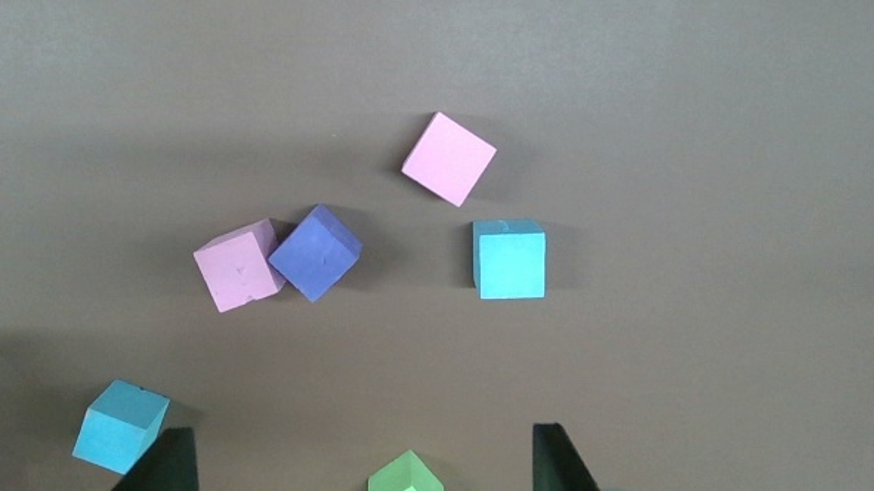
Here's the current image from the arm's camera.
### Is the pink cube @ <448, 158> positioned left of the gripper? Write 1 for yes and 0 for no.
0

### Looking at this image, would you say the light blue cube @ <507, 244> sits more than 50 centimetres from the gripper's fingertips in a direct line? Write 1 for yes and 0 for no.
0

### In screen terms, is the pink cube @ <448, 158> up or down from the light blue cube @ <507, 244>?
up

